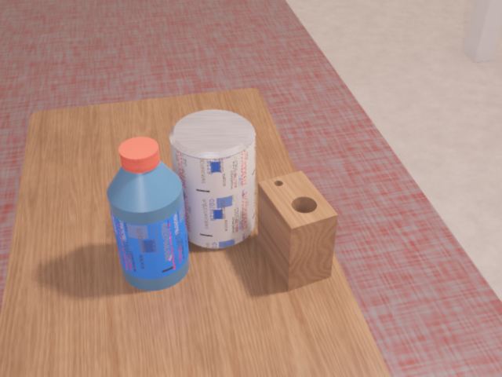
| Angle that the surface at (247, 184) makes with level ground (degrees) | 90 |
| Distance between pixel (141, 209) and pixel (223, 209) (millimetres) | 86 |
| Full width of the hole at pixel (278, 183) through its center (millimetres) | 8 |
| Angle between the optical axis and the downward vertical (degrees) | 51 |
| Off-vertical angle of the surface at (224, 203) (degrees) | 0 |
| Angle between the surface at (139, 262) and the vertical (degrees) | 0 |
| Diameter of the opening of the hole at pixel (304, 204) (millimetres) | 21 |
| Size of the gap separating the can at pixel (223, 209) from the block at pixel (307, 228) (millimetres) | 10 |
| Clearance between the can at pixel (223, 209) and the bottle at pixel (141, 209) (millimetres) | 9 |
